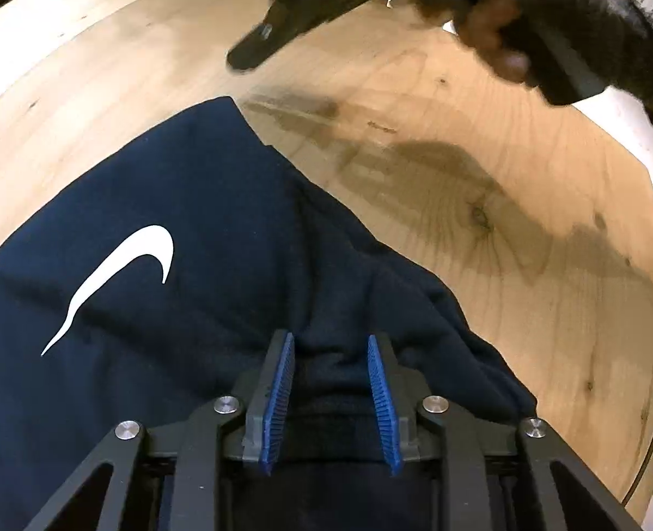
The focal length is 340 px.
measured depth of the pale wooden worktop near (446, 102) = 23 centimeters
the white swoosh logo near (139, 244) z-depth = 14 centimeters
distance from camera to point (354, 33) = 26 centimeters
